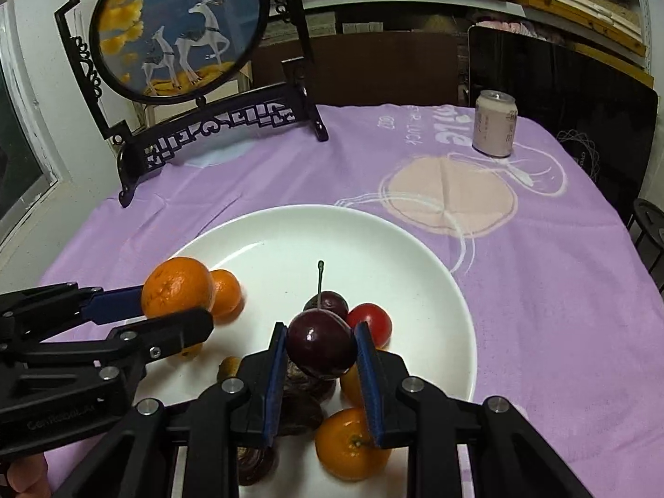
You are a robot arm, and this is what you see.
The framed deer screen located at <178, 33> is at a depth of 30.5 cm.
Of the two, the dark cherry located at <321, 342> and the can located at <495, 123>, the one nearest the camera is the dark cherry.
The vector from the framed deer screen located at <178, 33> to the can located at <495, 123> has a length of 49.6 cm.
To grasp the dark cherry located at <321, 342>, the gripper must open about 2.9 cm.
